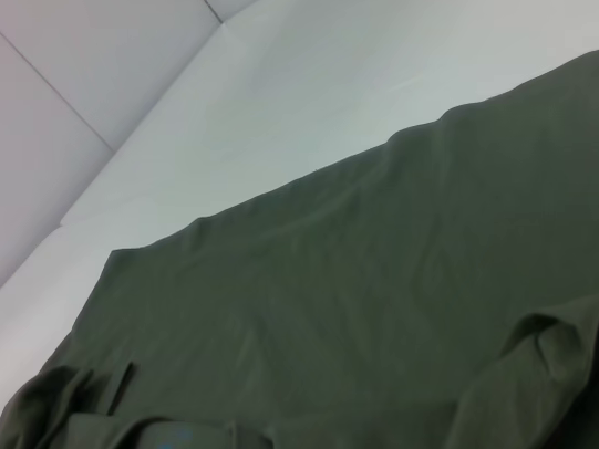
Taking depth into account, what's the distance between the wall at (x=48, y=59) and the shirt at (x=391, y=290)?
The 3D distance between the wall at (x=48, y=59) and the shirt at (x=391, y=290) comes to 91.0 centimeters.
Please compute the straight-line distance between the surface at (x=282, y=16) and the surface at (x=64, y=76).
The surface at (x=282, y=16) and the surface at (x=64, y=76) sit about 37.4 centimeters from each other.
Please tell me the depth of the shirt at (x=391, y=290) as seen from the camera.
The camera sees the shirt at (x=391, y=290) at a depth of 37.3 centimeters.
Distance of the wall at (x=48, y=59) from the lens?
Measured from the camera, the wall at (x=48, y=59) is 109.6 centimeters away.
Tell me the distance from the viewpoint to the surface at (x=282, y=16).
Measured from the camera, the surface at (x=282, y=16) is 107.5 centimeters away.
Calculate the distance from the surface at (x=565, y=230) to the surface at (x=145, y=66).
Between the surface at (x=565, y=230) and the surface at (x=145, y=66), the distance is 102.9 centimeters.
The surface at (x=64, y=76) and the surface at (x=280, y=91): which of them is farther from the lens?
As for the surface at (x=64, y=76) and the surface at (x=280, y=91), the farther away is the surface at (x=64, y=76).
